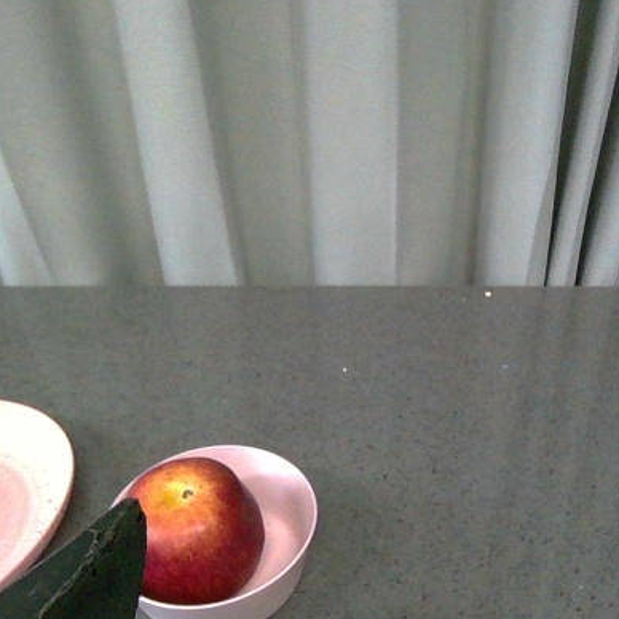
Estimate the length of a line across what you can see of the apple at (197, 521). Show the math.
Physical size ≈ 7.8 cm
Endpoints: (188, 458), (209, 602)
Size in pixels = √((209 - 188)² + (602 - 458)²) = 146 px
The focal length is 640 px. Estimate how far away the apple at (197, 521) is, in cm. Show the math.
Depth = focal length · physical size / size in pixels = 640 · 7.8 / 146 = 34.2 cm
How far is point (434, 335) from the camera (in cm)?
61.9
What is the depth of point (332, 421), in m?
0.503
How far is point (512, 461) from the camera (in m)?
0.463
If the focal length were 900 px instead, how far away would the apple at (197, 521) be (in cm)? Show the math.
Depth = focal length · physical size / size in pixels = 900 · 7.8 / 146 = 48.1 cm
